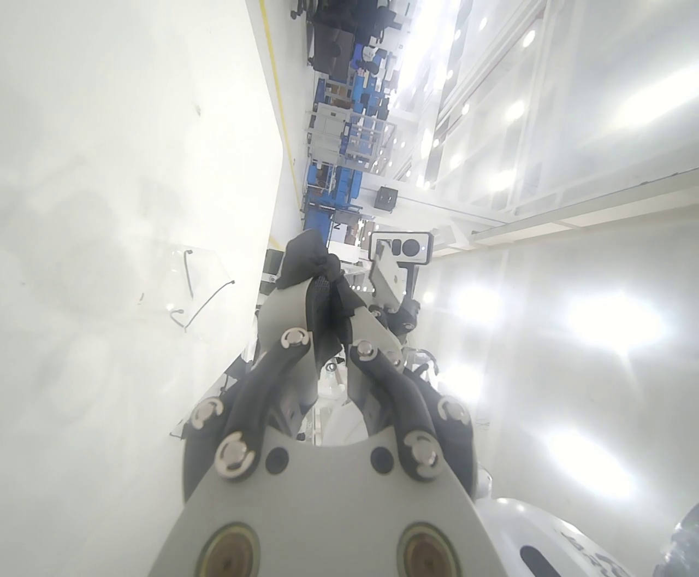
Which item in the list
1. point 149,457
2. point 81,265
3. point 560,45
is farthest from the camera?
point 560,45

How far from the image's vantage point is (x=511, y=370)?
4.243 meters

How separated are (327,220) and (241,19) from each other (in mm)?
5753

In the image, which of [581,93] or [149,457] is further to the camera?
[581,93]

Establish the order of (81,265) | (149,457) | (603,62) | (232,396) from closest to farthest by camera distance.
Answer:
(232,396) < (81,265) < (149,457) < (603,62)

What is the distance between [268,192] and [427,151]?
629.7 cm

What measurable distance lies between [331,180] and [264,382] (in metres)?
5.832

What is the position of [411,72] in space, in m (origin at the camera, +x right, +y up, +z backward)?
(1.583, 4.488, -5.125)

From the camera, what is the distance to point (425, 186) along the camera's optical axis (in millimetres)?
5866

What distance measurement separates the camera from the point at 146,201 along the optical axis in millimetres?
220

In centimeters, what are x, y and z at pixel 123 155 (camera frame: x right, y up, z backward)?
(-16.3, 10.0, -18.7)

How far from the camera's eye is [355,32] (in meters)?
3.103

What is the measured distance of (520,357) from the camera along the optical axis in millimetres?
4167

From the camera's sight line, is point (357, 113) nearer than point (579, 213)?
No

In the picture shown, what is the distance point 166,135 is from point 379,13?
4129mm

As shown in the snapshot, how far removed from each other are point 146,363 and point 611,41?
6162mm

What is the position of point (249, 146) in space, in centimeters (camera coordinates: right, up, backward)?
(-15.5, 25.0, -43.6)

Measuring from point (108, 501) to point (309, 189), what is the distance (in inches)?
231.63

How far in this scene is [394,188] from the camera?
5.353 metres

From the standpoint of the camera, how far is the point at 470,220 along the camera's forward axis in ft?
17.726

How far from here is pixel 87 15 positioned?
5.64 inches

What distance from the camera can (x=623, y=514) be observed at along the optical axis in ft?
9.245

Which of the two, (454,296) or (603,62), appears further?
(454,296)
